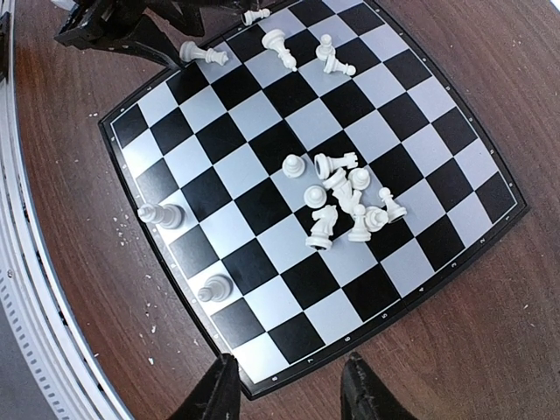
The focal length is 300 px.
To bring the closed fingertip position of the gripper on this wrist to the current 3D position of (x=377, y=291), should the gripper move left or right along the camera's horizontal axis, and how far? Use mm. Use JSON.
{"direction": "right", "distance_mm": 65}

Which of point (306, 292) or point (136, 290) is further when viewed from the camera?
point (136, 290)

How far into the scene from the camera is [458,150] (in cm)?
20.2

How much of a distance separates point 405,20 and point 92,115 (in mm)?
331

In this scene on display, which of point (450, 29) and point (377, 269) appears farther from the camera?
point (450, 29)

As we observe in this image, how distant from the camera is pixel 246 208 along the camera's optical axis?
213mm

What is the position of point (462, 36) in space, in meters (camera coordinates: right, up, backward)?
(0.178, 0.172, -0.226)

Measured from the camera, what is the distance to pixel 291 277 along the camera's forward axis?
0.21 metres

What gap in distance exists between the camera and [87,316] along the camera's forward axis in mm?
237

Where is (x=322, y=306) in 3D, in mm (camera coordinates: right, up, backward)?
(27, -70, -203)

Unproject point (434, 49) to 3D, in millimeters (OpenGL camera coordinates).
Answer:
(141, 149, -228)

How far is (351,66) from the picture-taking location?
0.21 m

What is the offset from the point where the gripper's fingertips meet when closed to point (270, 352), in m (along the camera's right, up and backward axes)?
(-0.012, -0.053, -0.111)

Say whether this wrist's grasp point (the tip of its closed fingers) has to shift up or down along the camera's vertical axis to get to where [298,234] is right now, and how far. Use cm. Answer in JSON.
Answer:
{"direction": "up", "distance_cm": 3.6}

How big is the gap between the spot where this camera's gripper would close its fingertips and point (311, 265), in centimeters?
11.6

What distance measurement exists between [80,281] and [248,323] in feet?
0.59

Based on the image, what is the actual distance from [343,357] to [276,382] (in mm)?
56

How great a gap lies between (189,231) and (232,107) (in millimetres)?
101

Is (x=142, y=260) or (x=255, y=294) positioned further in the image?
(x=142, y=260)

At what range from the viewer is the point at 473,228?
7.73 inches

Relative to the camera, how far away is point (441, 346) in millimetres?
205

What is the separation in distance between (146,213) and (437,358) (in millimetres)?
250

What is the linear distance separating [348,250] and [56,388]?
14.26 inches

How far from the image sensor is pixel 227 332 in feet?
0.68

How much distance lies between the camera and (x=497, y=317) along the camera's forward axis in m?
0.20
